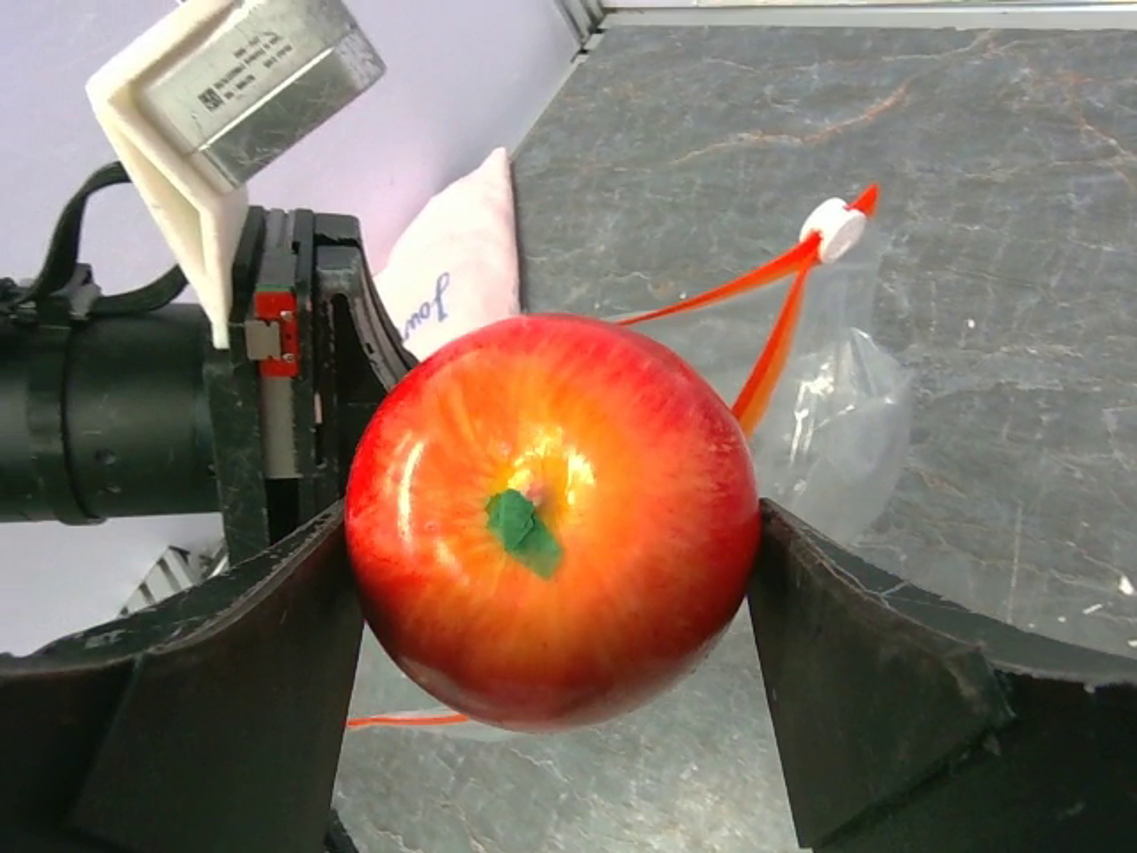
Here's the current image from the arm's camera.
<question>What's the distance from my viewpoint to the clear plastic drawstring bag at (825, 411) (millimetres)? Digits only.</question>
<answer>410</answer>
